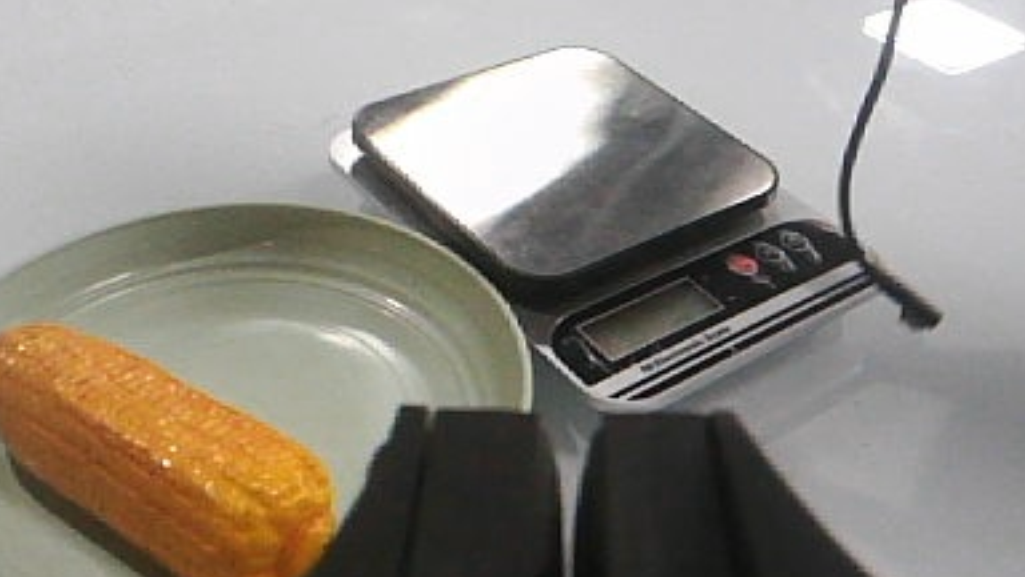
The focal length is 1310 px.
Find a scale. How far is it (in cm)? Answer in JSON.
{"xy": [639, 236], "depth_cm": 49.2}
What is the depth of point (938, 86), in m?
0.69
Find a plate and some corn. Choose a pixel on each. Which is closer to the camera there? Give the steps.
Plate: at (324, 319), depth ≈ 48.6 cm
Corn: at (198, 484), depth ≈ 36.9 cm
Compare the depths: 36.9 < 48.6
Closer: corn
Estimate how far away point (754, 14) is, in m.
0.75
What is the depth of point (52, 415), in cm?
38.8
